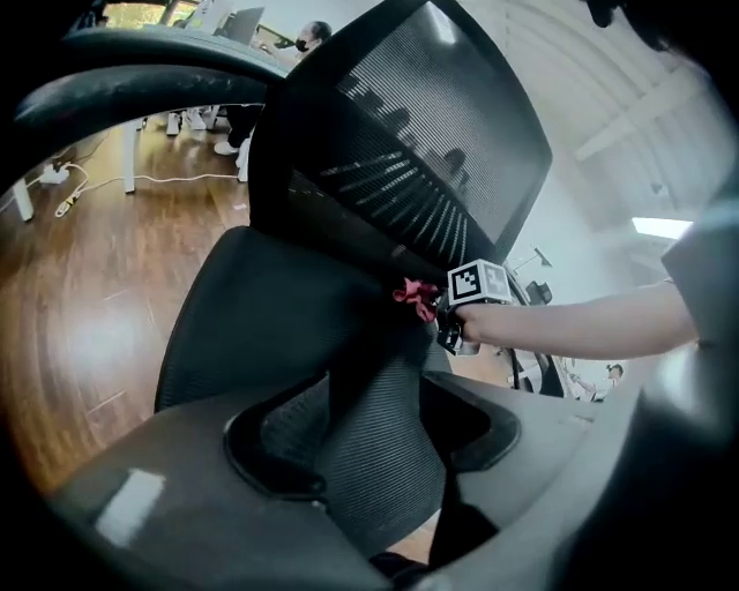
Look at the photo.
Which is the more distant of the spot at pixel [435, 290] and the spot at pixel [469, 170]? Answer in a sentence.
Looking at the spot at pixel [435, 290] and the spot at pixel [469, 170], the one further back is the spot at pixel [435, 290].
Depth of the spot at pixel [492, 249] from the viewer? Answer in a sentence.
From the viewpoint of this photo, the spot at pixel [492, 249] is 0.317 m away.
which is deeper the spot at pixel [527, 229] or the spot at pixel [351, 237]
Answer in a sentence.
When the spot at pixel [527, 229] and the spot at pixel [351, 237] are compared by camera distance, the farther is the spot at pixel [527, 229].
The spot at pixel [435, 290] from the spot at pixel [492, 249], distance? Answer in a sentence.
Measured point to point, the spot at pixel [435, 290] and the spot at pixel [492, 249] are 0.148 m apart.
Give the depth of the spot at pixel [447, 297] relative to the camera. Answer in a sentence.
From where the picture was taken, the spot at pixel [447, 297] is about 0.292 m away.
